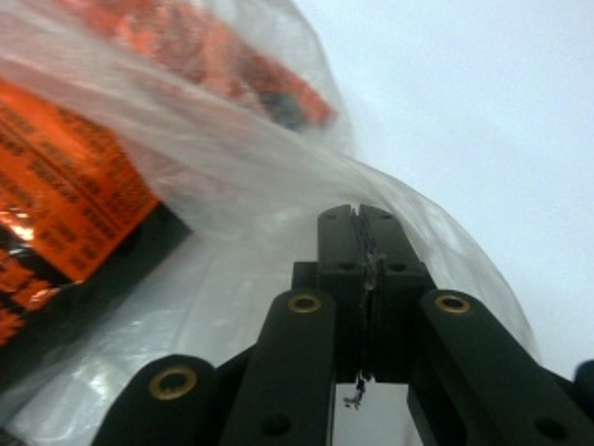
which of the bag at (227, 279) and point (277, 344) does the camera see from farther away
The bag at (227, 279).
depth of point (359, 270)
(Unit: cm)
About 8.0 cm.
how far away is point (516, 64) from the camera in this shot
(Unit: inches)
About 9.1 in.
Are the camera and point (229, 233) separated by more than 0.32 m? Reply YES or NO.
NO.
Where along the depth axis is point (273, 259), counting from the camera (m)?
About 0.147 m.
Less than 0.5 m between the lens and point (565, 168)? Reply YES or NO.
YES.
